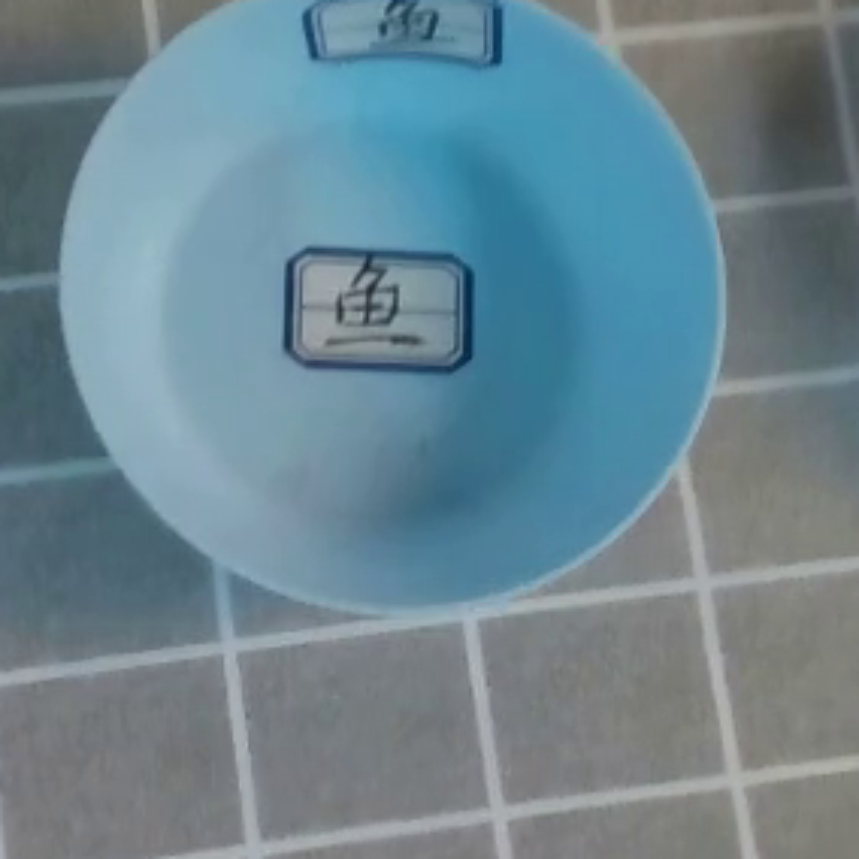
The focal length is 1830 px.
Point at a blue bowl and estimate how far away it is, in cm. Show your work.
Pixel: (391, 291)
Opposite edges: (62, 290), (721, 290)
Size in pixels = 721 - 62 = 659 px
Actual size ~ 13.3 cm
Distance from the camera = focal length * actual size / size in pixels = 1830 * 13.3 / 659 = 36.9 cm
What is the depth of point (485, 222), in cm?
40.2
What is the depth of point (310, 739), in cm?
37.7
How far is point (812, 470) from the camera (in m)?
0.40
